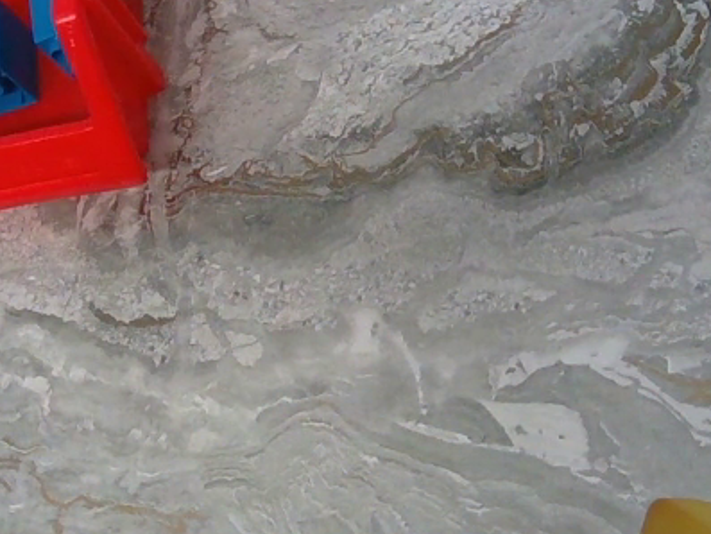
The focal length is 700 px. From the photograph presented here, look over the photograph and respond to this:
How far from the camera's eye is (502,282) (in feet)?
0.838

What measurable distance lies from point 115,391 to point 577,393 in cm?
17.2

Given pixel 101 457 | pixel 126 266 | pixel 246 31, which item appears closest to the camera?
pixel 101 457

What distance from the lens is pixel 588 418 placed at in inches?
9.36

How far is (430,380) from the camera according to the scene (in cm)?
25.0

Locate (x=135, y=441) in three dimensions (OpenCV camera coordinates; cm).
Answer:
(-8.6, 6.8, 26.4)

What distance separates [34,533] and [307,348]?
0.427ft

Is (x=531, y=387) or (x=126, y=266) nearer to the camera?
(x=531, y=387)

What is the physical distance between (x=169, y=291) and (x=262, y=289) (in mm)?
40

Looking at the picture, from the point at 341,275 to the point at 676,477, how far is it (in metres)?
0.130

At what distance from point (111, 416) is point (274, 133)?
132mm

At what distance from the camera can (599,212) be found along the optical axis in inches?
10.07

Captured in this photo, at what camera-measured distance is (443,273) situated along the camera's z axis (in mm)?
260

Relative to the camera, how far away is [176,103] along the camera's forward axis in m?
0.302

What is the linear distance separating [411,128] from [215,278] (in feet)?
0.319

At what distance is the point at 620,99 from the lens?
0.872ft

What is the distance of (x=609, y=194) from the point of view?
0.843 feet

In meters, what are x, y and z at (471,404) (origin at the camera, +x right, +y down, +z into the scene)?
(0.040, 0.047, 0.245)

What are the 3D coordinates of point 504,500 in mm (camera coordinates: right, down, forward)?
(49, 77, 235)

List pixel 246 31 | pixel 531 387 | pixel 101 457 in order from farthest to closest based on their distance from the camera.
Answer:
pixel 246 31 → pixel 101 457 → pixel 531 387

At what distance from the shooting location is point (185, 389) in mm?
266

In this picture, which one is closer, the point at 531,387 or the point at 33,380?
the point at 531,387

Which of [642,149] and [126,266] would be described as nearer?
[642,149]
